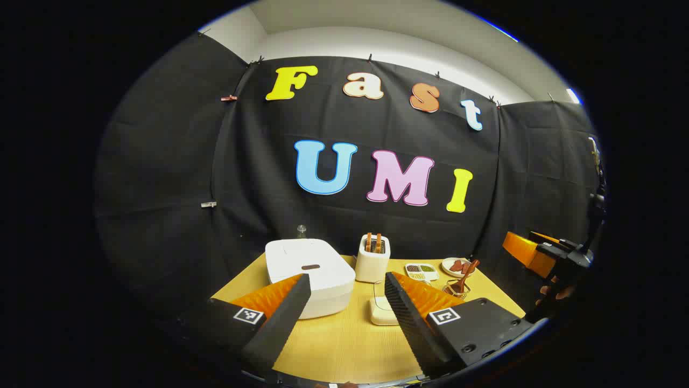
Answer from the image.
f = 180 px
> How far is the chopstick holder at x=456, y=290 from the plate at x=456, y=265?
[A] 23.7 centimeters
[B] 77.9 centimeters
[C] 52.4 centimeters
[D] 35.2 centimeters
[D]
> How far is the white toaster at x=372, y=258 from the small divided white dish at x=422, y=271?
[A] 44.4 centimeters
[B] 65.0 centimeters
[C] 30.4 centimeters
[C]
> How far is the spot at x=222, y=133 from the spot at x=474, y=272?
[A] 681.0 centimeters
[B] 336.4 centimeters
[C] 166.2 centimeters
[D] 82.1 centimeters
[C]
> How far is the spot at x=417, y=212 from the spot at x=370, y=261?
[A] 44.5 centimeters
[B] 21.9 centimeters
[A]
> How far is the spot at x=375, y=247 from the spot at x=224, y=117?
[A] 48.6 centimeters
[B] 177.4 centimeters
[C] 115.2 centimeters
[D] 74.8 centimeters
[C]
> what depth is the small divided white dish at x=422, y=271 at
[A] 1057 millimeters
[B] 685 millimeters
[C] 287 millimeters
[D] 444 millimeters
[B]
